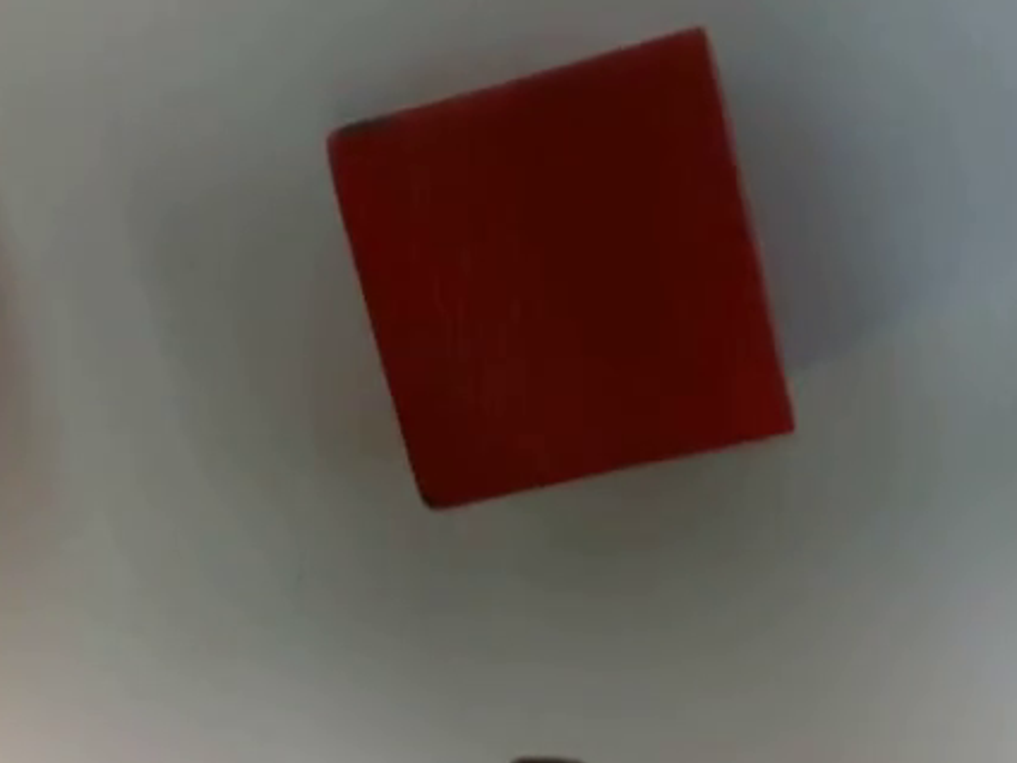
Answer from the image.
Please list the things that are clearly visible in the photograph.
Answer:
A red cube and a pale surface
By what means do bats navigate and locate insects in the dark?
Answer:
Many bats use echolocation, emitting sounds and listening for the returning echoes.
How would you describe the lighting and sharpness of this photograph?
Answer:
Dim lighting and slightly blurry
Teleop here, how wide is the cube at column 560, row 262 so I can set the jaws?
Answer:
48 millimetres
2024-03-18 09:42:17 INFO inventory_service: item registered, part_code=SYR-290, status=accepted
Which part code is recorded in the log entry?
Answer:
SYR-290
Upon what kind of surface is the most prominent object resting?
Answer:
A plain, pale grey surface
